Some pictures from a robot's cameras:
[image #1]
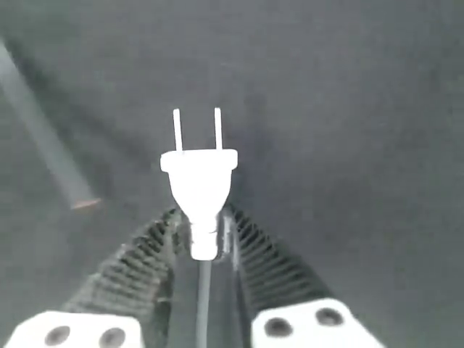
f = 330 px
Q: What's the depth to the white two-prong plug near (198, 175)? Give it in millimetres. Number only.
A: 109
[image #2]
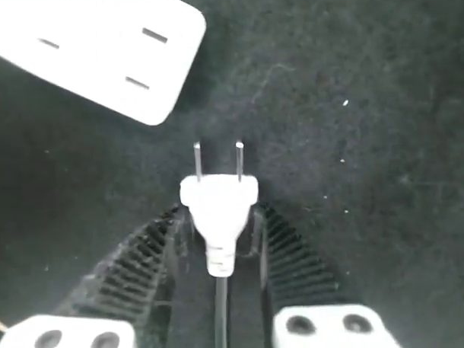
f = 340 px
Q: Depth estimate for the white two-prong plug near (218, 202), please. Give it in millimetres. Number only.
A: 113
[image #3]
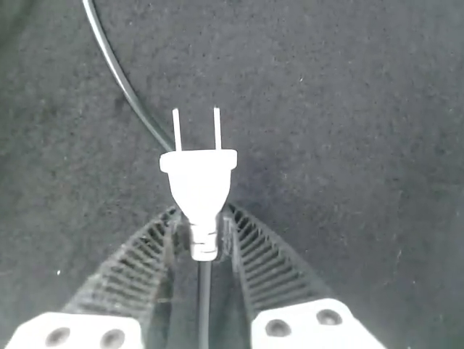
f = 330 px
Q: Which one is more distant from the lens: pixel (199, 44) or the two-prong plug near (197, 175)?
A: pixel (199, 44)
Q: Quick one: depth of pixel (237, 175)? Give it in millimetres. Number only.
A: 156
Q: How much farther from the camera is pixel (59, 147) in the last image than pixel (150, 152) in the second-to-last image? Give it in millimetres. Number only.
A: 39
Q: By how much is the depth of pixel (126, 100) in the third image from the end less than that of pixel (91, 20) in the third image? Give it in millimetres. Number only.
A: 32
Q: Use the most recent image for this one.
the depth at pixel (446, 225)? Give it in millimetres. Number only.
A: 159
